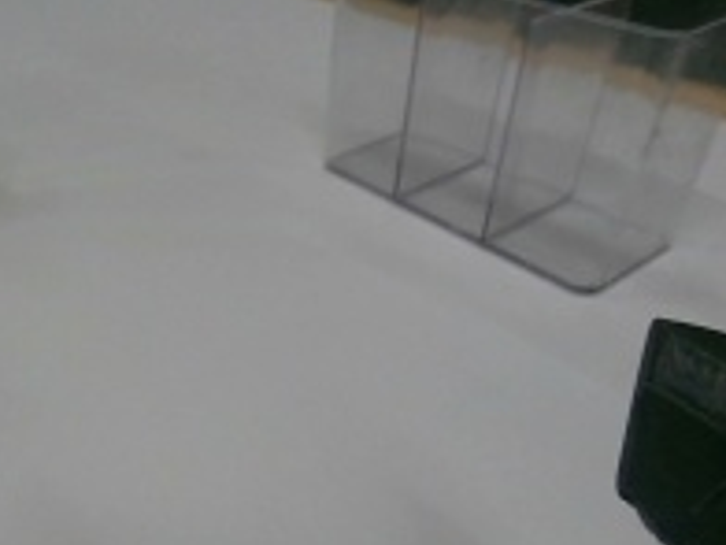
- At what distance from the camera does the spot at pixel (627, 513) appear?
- The spot at pixel (627, 513) sits about 20.4 cm away.
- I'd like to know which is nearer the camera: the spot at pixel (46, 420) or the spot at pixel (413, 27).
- The spot at pixel (46, 420), it seems.
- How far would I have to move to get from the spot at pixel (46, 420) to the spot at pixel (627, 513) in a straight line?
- approx 14.8 cm
